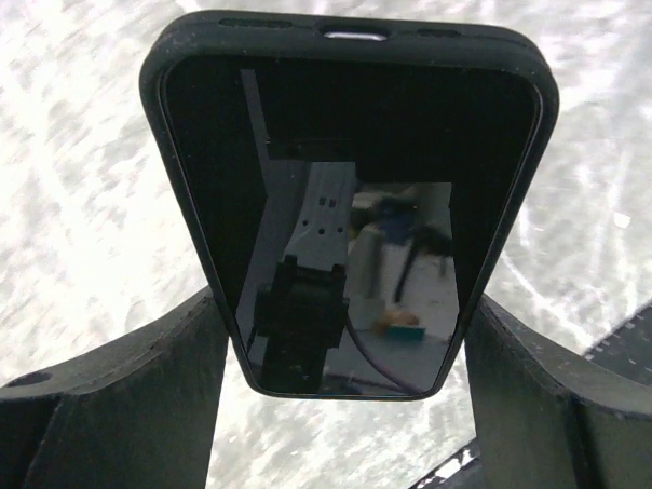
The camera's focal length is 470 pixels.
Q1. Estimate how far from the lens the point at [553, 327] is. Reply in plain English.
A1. The camera sees the point at [553, 327] at a depth of 33.7 cm.

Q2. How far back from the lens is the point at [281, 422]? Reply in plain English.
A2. The camera is separated from the point at [281, 422] by 32.8 cm.

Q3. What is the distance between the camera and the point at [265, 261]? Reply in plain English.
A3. Looking through the camera, the point at [265, 261] is about 11.7 cm away.

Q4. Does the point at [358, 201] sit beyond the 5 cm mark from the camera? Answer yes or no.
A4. yes

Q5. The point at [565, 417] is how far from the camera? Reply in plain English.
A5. From the lens, the point at [565, 417] is about 6.9 cm away.

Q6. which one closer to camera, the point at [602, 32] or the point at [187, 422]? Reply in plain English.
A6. Of the point at [602, 32] and the point at [187, 422], the lower depth value goes to the point at [187, 422].

